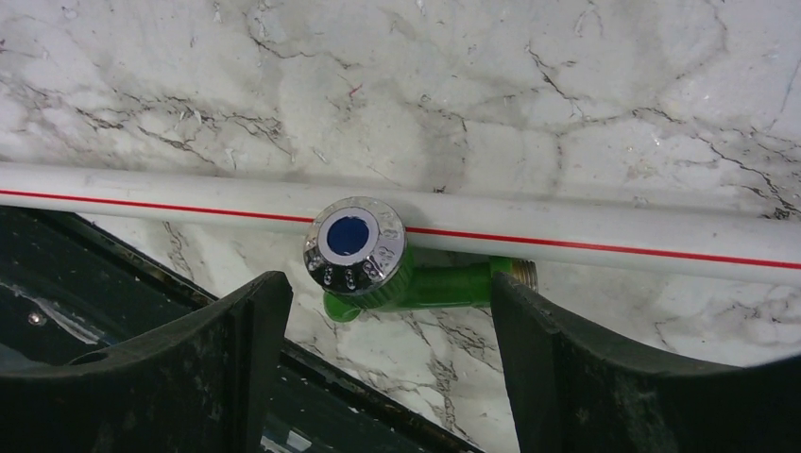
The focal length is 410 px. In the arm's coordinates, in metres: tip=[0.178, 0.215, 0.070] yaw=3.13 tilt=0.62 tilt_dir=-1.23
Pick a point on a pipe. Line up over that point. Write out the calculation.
Pipe: pixel (732, 247)
Going straight down, the gripper lands at: (388, 280)
Error right in the image ≈ 0.122 m
Error up in the image ≈ 0.010 m
Image right, in the arm's axes = (cos(yaw), sin(yaw)) = (cos(3.13), sin(3.13)) = (-1.000, 0.012)
Image up, in the arm's axes = (-sin(yaw), cos(yaw)) = (-0.012, -1.000)
Move = error right × image right + error up × image up = 0.122 × (-1.000, 0.012) + 0.010 × (-0.012, -1.000) = (-0.122, -0.009) m
New position = tip + move = (0.178, 0.215) + (-0.122, -0.009) = (0.056, 0.206) m
Length of the move = √((-0.122)² + (-0.009)²) = 0.122 m
Lined up before the move (within 0.02 m)? 0.122 ≥ 0.02, so no
